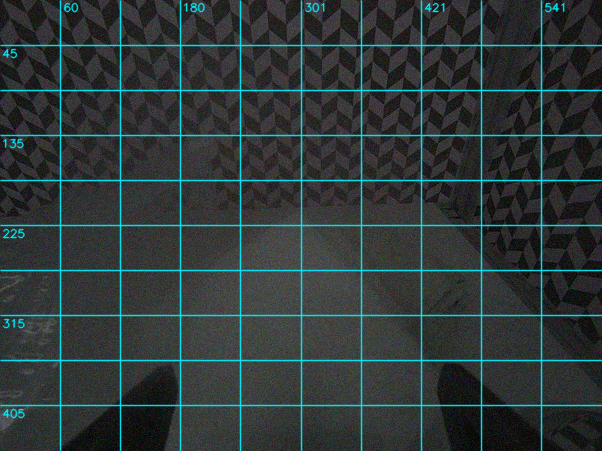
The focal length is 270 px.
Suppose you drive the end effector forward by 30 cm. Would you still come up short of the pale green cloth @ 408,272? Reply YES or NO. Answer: NO
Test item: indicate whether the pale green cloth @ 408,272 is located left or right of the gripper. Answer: right
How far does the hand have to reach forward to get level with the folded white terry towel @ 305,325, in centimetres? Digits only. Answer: 7.0
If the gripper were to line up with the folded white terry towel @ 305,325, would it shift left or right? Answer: right
